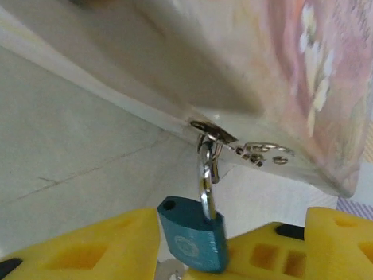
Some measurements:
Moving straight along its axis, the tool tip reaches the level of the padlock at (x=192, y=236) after 0.01 m.
